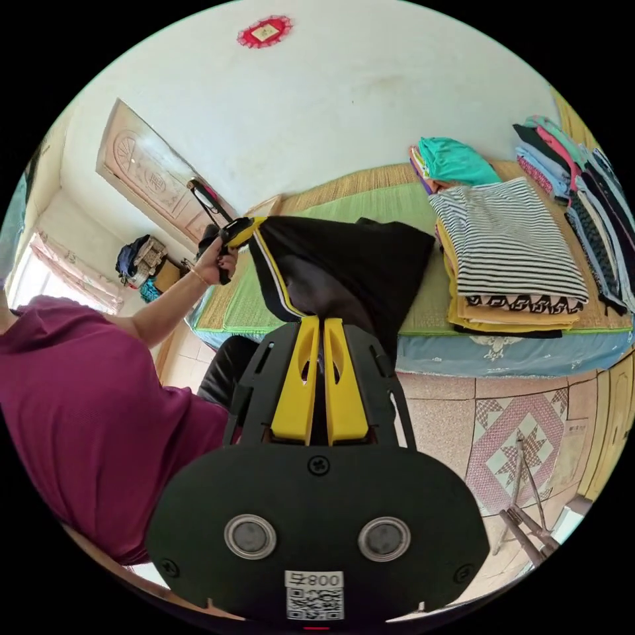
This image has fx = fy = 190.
How far does the spot at pixel [475, 286] lie from the point of view of this shot in centimetres? Answer in JSON.
Answer:
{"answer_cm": 22.8}
Any idea how far the spot at pixel [277, 369] is from the spot at pixel [477, 244] in centimetres? Answer in JSON.
Answer:
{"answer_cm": 36.2}
Need depth of the spot at pixel [277, 369] from the camera. [centimetres] Answer in JSON.
Answer:
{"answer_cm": 8.0}
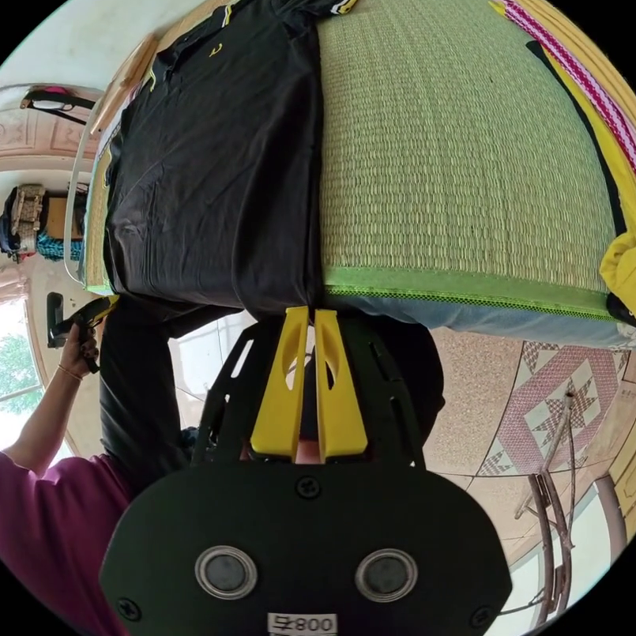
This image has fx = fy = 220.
How far does the spot at pixel [489, 232] lie from the point of view of this shot in centimetres? Answer in JSON.
Answer:
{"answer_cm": 10.7}
Any idea how far the spot at pixel [441, 138] is from the spot at pixel [245, 298] in centimetres? Answer in JSON.
Answer:
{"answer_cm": 19.0}
Need depth of the spot at pixel [423, 282] from the camera. [centimetres] Answer in JSON.
Answer:
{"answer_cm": 12.9}
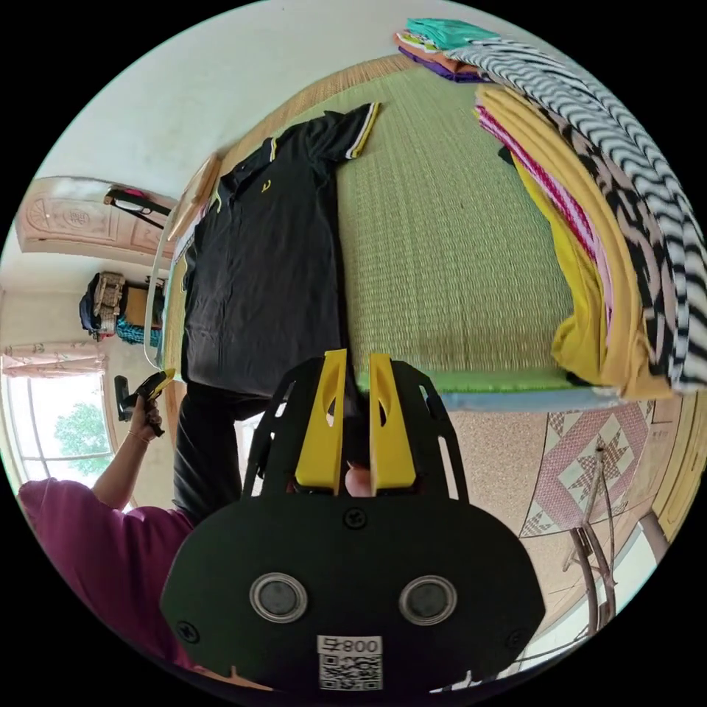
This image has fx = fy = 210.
How far does the spot at pixel [198, 444] lie from the point of view of this shot in centimetres? Answer in JSON.
Answer:
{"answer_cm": 36.2}
Any idea how far the spot at pixel [199, 327] is from the spot at pixel [198, 444] in centimetres? Answer in JSON.
Answer:
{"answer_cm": 27.6}
Need depth of the spot at pixel [343, 233] from the camera. [centimetres] Answer in JSON.
Answer:
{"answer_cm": 22.5}
